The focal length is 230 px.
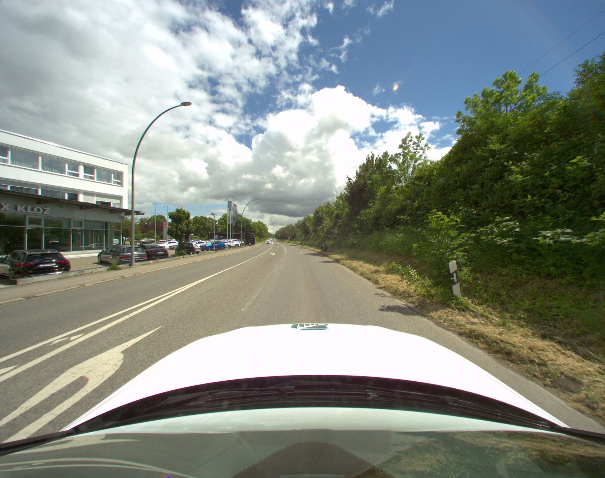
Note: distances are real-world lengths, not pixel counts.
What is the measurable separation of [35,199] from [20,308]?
21250mm

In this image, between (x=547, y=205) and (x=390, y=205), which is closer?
(x=547, y=205)

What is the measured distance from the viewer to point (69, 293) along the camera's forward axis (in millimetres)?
7057

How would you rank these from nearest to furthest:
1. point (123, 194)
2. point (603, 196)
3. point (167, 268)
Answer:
point (603, 196)
point (167, 268)
point (123, 194)

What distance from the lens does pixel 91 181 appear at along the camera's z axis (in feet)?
82.1

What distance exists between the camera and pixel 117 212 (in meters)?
26.2

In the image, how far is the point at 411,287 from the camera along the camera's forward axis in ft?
20.0

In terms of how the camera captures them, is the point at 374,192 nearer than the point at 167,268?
No

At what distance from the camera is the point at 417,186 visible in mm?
13296

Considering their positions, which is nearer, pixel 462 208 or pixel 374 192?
pixel 462 208

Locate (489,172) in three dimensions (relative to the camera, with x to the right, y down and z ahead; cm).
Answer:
(592, -208, 734)

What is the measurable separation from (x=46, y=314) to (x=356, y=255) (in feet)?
45.5

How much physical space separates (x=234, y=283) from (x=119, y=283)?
4831 mm

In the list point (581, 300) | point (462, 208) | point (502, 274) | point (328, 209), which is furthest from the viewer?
point (328, 209)

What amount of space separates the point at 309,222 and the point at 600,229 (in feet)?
205

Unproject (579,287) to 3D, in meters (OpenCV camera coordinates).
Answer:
(4.45, 0.80, 3.69)

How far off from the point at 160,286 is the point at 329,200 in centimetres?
3715

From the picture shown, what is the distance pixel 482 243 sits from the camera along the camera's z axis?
5.94 meters

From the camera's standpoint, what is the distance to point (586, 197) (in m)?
4.39

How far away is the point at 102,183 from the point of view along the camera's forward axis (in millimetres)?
25963

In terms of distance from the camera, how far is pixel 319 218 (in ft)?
170

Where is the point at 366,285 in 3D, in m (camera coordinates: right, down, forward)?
(1.93, 1.52, 7.25)

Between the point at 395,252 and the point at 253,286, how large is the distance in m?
7.00
